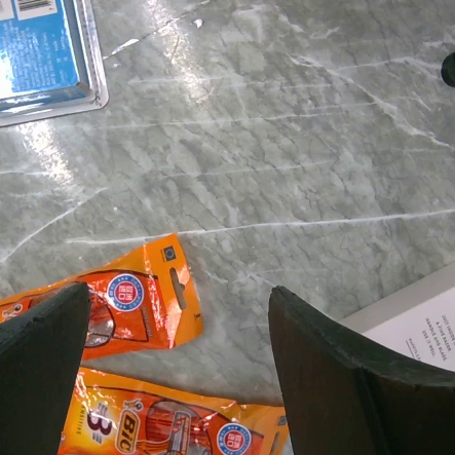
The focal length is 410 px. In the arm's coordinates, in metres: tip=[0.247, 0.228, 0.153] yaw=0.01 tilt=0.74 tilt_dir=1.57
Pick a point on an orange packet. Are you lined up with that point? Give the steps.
Orange packet: at (218, 442)
Spot straight below the gripper: (184, 242)
Gap right in the picture ≈ 0.025 m
Gap up in the picture ≈ -0.144 m
Picture right, in the arm's axes = (cos(yaw), sin(yaw)) = (cos(0.01), sin(0.01)) = (1.000, 0.010)
Picture up, in the arm's axes = (-sin(yaw), cos(yaw)) = (-0.010, 1.000)
Move = gap right · picture right + gap up · picture up = 0.025 · (1.000, 0.010) + (-0.144) · (-0.010, 1.000) = (0.026, -0.144) m
Goal = tip + move = (0.247, 0.228) + (0.026, -0.144) = (0.273, 0.084) m
Length of the move = √(0.026² + (-0.144)²) = 0.146 m
Lined up (within 0.02 m)? 0.146 ≥ 0.02, so no
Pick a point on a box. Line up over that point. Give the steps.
Box: at (448, 318)
Spot straight below the gripper: (184, 242)
Gap right in the picture ≈ 0.177 m
Gap up in the picture ≈ -0.048 m
Picture right, in the arm's axes = (cos(yaw), sin(yaw)) = (cos(0.01), sin(0.01)) = (1.000, 0.010)
Picture up, in the arm's axes = (-sin(yaw), cos(yaw)) = (-0.010, 1.000)
Move = gap right · picture right + gap up · picture up = 0.177 · (1.000, 0.010) + (-0.048) · (-0.010, 1.000) = (0.177, -0.046) m
Goal = tip + move = (0.247, 0.228) + (0.177, -0.046) = (0.424, 0.182) m
Length of the move = √(0.177² + (-0.046)²) = 0.183 m
Lined up before the move (within 0.02 m)? 0.183 ≥ 0.02, so no
